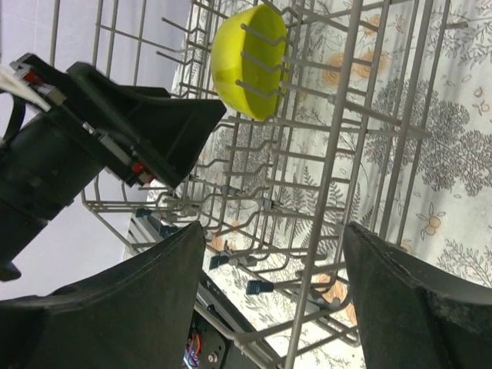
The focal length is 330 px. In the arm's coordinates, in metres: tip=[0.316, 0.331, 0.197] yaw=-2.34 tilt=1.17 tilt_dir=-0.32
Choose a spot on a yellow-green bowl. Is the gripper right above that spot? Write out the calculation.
Yellow-green bowl: at (231, 67)
Where the gripper would land: (437, 224)
Offset right in the picture ≈ -0.128 m
Offset up in the picture ≈ 0.146 m
Picture right, in the arm's axes = (cos(yaw), sin(yaw)) = (cos(-2.34), sin(-2.34)) = (-0.696, -0.718)
Picture up, in the arm's axes = (-sin(yaw), cos(yaw)) = (0.718, -0.696)
Move = offset right · picture right + offset up · picture up = -0.128 · (-0.696, -0.718) + 0.146 · (0.718, -0.696) = (0.194, -0.010) m
Goal = tip + move = (0.316, 0.331) + (0.194, -0.010) = (0.510, 0.321) m
Length of the move = √(0.194² + (-0.010)²) = 0.194 m
Lined up (within 0.02 m)? 0.194 ≥ 0.02, so no
